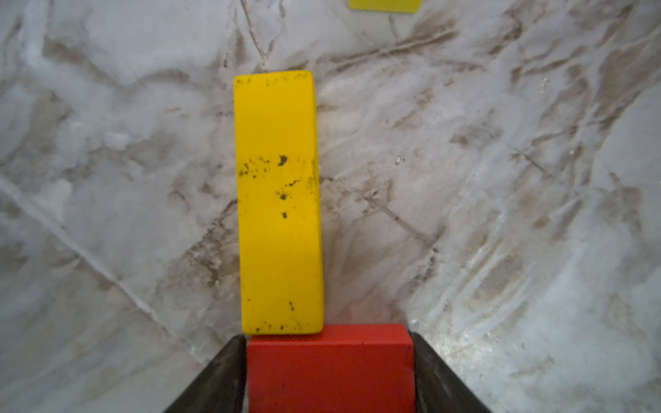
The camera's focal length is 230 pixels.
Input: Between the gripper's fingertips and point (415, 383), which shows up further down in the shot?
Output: point (415, 383)
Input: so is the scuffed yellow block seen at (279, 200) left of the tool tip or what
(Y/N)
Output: Y
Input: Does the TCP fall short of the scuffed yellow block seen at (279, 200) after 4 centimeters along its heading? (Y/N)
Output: N
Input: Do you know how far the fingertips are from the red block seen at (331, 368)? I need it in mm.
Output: 17 millimeters
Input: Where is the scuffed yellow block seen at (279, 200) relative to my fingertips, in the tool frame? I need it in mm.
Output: 17 millimeters to the left / 55 millimeters up / 15 millimeters forward
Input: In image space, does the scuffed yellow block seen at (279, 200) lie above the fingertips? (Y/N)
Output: Y
